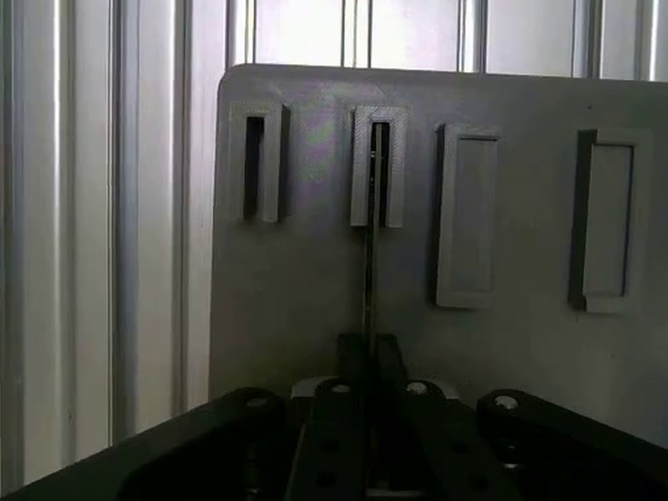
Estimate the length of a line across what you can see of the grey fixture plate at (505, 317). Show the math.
True size: about 10.6 cm
Edges: (477, 395), (492, 75)
Size in pixels = sqrt((492 - 477)^2 + (395 - 75)^2) = 320 px
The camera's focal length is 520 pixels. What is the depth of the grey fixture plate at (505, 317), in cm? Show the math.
Distance from the camera = focal length * true size / size in pixels = 520 * 10.6 / 320 = 17.2 cm
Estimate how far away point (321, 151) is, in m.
0.170
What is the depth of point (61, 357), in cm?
17.9
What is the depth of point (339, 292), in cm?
17.1
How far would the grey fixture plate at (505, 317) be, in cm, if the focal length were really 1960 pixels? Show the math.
Distance from the camera = focal length * true size / size in pixels = 1960 * 10.6 / 320 = 64.9 cm
